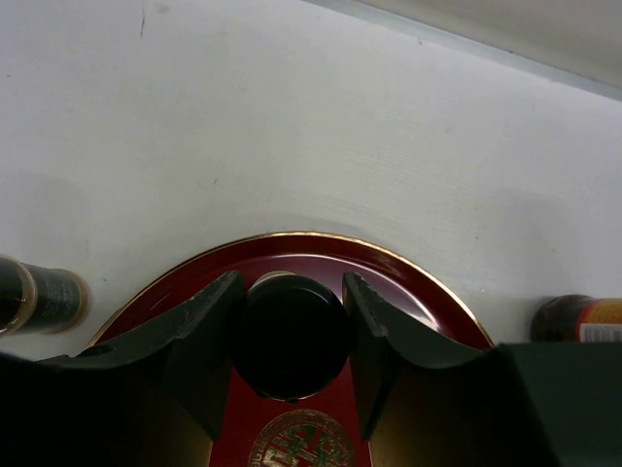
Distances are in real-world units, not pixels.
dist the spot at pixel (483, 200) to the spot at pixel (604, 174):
0.130m
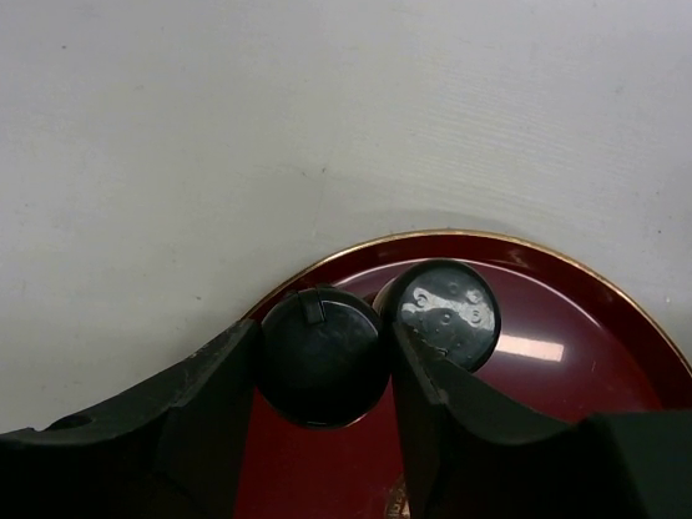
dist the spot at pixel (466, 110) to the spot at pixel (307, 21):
0.109m
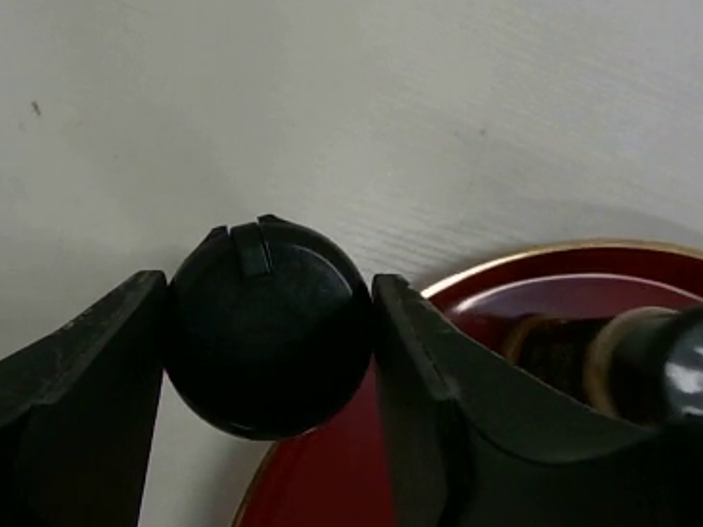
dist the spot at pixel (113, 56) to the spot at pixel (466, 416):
0.243m
